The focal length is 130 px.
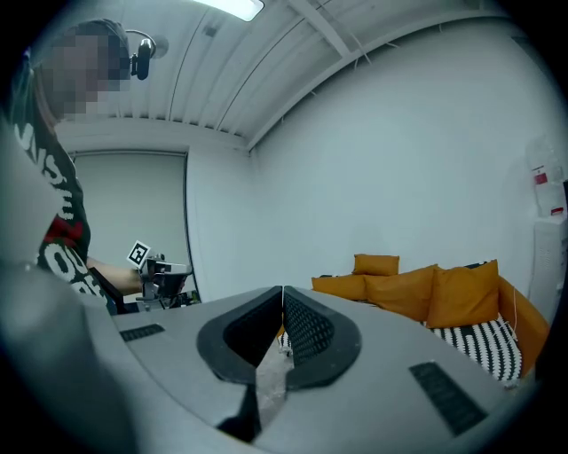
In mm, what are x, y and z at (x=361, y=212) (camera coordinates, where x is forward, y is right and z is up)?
(958, 588, 100)

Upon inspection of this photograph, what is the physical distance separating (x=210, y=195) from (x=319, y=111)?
59.69 inches

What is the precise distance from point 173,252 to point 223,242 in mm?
553

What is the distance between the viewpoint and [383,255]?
2.723 feet

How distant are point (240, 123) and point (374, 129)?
1551 mm

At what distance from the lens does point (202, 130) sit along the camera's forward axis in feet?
4.32

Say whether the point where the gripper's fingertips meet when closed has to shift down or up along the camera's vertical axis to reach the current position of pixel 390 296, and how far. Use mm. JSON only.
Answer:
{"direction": "down", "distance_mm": 379}

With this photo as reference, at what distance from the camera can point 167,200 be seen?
1.18 m

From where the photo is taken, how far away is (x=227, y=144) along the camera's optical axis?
156.2 centimetres

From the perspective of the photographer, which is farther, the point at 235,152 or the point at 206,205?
the point at 235,152

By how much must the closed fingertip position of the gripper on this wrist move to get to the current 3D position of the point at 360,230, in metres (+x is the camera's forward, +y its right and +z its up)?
(0.858, 0.590, 0.015)

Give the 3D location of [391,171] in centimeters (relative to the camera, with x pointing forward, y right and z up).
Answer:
(77.0, 75.3, 38.2)

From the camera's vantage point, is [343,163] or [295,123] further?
[295,123]

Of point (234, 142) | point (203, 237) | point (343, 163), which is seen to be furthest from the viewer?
point (234, 142)

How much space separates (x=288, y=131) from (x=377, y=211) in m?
1.35

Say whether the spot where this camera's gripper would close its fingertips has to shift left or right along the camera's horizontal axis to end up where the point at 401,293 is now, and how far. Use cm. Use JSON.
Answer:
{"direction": "right", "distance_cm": 69.1}

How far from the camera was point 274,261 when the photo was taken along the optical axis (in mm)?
1656

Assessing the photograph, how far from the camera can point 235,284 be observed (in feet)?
4.62

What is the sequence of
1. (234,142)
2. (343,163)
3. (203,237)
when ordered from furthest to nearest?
1. (234,142)
2. (203,237)
3. (343,163)

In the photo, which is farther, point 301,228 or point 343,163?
point 301,228

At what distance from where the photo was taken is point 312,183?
1261mm

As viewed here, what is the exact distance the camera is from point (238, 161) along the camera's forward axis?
173.0 centimetres

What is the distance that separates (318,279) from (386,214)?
759mm

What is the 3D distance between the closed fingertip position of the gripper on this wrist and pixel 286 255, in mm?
1454

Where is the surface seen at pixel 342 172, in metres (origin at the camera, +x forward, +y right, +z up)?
(1.052, 0.480, 0.451)

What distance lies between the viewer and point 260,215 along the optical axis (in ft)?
5.94

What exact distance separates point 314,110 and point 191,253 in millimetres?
1986
